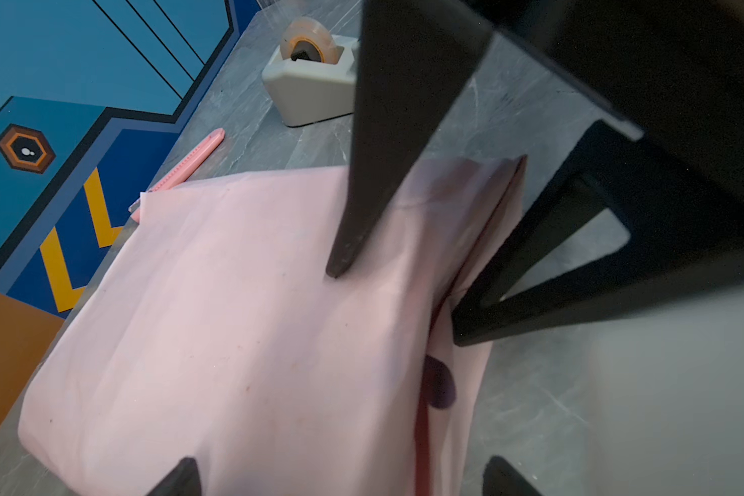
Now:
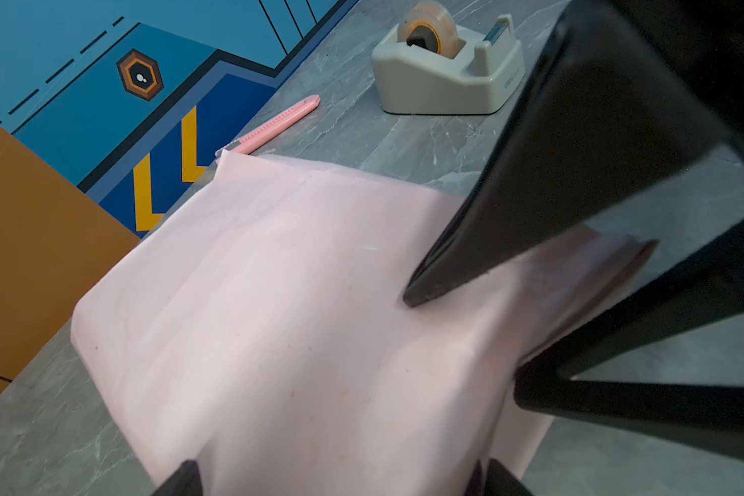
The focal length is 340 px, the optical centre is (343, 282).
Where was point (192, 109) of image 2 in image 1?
[93, 172]
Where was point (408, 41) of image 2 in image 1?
[292, 57]
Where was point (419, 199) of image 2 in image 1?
[330, 177]
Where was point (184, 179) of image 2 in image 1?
[101, 244]
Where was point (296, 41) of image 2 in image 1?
[188, 85]
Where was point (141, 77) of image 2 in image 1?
[27, 151]
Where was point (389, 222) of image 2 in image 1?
[309, 208]
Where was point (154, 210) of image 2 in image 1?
[74, 285]
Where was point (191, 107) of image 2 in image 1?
[91, 170]
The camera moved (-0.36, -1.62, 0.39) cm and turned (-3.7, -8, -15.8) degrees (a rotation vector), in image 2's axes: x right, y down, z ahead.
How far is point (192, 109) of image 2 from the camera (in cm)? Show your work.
In image 1: (93, 172)
Lens distortion: small, but non-square pixels can throw off triangulation
Depth by eye ≈ 43.4 cm
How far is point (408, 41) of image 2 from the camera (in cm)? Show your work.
In image 1: (292, 57)
Lens distortion: small, but non-square pixels can throw off triangulation
Depth by eye ≈ 28.0 cm
